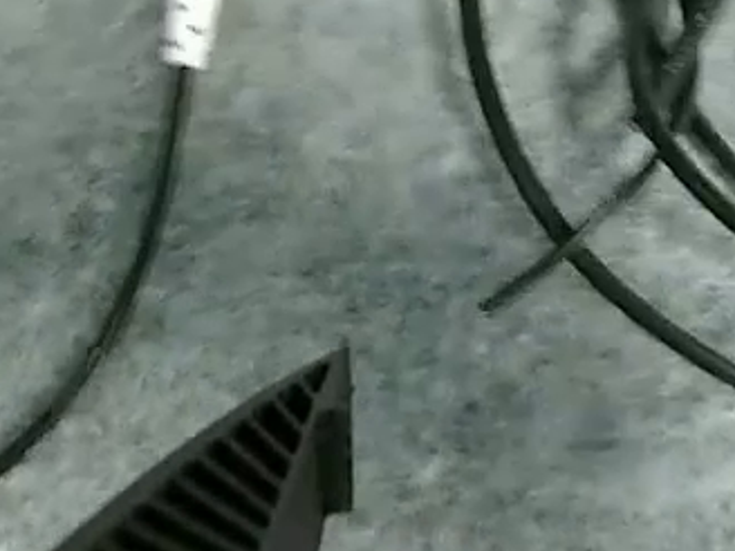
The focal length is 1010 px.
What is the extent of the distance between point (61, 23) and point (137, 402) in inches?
3.03

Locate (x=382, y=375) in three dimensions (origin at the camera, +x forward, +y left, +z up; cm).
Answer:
(19.4, -0.3, -1.9)

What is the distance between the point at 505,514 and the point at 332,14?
0.102m

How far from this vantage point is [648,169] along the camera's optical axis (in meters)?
0.185

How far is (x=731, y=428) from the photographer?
0.616 ft

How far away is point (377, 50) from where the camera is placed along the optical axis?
0.198 m

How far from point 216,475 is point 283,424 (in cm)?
1.4

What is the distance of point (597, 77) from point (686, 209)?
0.101 ft

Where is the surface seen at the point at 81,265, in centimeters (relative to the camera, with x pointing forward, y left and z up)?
(20.1, 5.6, 0.2)

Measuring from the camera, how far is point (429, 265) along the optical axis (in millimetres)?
195

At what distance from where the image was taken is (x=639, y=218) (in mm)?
192

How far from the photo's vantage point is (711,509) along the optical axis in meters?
0.187

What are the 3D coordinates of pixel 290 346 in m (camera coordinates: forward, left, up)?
(0.196, 0.015, -0.014)

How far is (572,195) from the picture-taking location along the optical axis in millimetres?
193

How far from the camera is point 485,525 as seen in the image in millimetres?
191

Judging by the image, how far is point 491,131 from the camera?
18.7 cm

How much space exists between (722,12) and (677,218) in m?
0.041

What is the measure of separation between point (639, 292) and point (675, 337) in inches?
0.44
